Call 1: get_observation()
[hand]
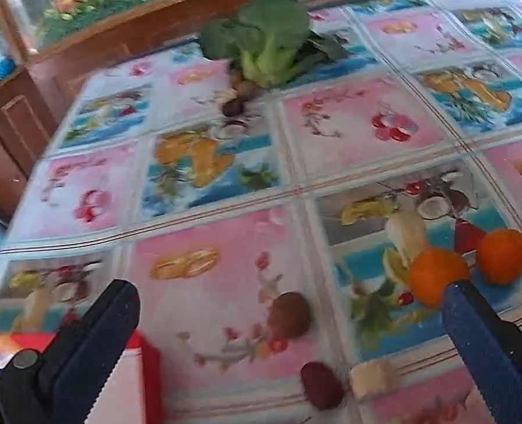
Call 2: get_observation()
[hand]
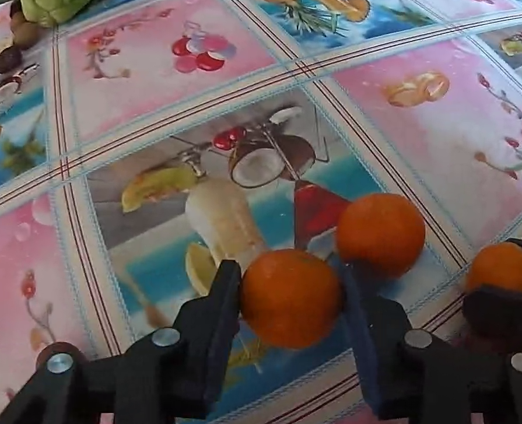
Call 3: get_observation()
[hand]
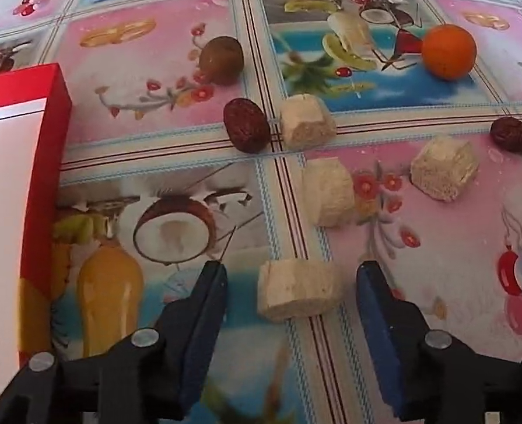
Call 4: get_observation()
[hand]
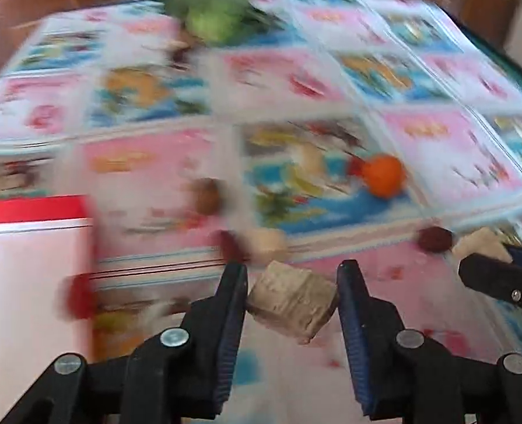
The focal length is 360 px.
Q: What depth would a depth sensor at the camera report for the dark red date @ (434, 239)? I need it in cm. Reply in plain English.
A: Approximately 22.8 cm.
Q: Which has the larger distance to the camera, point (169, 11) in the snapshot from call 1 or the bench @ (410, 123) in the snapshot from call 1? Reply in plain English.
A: I'd go with point (169, 11) in the snapshot from call 1.
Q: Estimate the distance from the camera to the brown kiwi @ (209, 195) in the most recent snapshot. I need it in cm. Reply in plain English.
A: The depth is 24.0 cm.
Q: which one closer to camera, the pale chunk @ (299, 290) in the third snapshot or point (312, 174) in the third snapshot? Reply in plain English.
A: Going with the pale chunk @ (299, 290) in the third snapshot.
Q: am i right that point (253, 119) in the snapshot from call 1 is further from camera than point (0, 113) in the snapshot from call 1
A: No
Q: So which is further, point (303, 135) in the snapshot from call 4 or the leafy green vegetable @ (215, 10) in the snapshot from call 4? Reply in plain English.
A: The leafy green vegetable @ (215, 10) in the snapshot from call 4 is the farther one.
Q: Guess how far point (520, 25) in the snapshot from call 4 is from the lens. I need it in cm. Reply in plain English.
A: Roughly 119.8 cm from the viewpoint.
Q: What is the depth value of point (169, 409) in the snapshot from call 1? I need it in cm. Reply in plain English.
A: I'd estimate 18.1 cm.
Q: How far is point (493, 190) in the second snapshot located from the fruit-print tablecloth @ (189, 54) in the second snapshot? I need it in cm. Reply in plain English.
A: About 19.5 cm, straight-line.
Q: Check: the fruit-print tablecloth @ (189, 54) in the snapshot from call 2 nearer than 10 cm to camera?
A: No
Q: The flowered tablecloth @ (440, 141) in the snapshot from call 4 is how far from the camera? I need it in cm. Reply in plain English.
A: 32.0 cm, roughly.
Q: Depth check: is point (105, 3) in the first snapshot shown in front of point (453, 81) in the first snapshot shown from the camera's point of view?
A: No
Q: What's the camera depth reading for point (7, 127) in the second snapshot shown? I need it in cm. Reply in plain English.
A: Its depth is about 18.5 cm.
